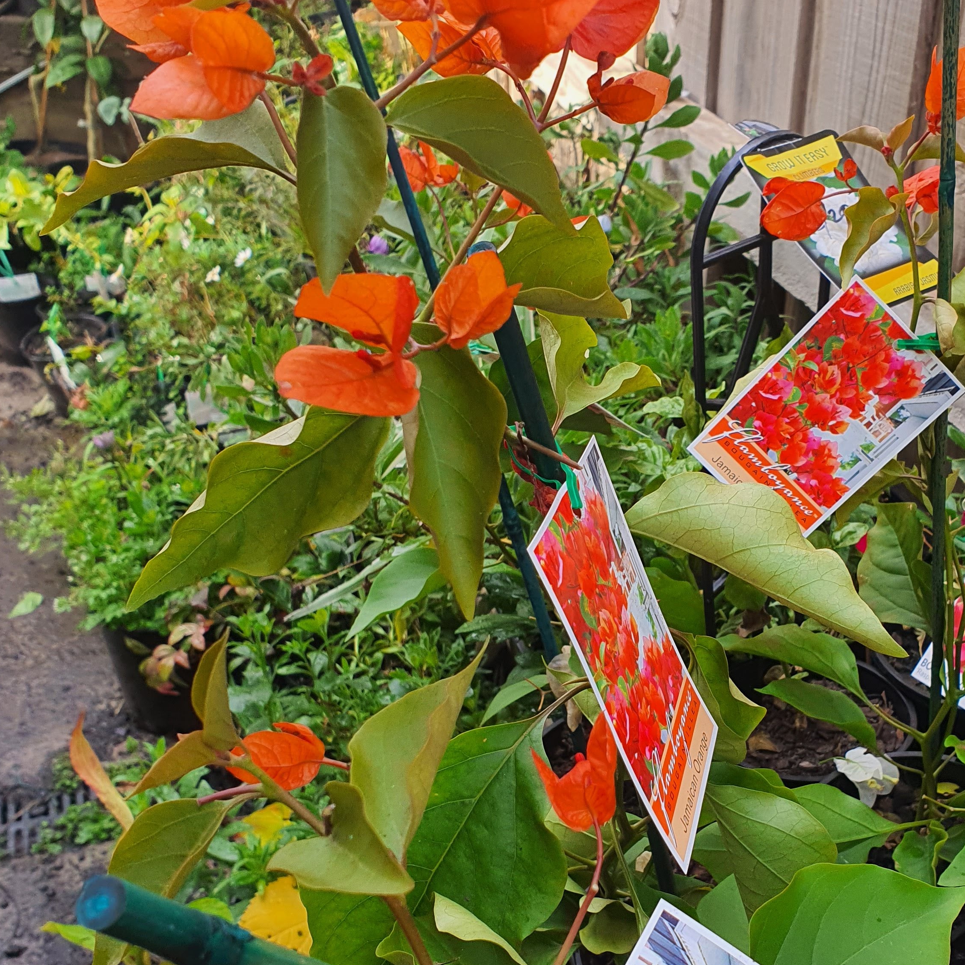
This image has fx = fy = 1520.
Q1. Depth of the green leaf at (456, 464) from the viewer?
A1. About 18.9 in.

